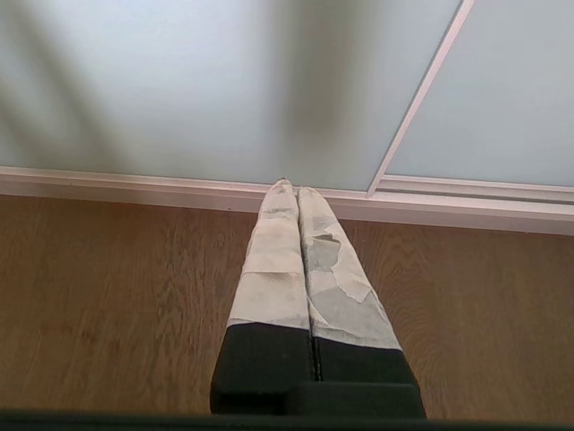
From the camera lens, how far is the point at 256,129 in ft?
1.893

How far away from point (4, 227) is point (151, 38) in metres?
0.557

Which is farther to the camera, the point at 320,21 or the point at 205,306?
the point at 205,306

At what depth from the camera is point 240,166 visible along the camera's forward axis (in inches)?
26.41

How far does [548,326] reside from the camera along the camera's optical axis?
0.774 metres

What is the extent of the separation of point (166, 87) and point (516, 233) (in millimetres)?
756

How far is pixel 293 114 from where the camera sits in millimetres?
545

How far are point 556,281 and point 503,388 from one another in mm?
260

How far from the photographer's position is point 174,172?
0.696 metres

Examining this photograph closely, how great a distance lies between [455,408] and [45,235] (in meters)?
0.832

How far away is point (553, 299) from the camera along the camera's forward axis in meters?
0.799

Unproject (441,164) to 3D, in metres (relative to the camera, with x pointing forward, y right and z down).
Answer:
(0.643, 0.248, -0.082)

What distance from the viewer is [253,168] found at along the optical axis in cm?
67.3

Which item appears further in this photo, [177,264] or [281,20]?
[177,264]

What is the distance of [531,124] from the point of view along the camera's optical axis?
1.846 feet

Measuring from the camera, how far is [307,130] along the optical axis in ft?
1.890

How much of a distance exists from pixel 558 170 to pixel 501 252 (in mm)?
211

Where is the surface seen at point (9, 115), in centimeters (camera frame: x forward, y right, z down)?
(56.8, -43.8, -15.7)

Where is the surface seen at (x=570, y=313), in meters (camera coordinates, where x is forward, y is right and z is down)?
(0.791, 0.554, 0.193)

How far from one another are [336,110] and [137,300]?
1.593 feet
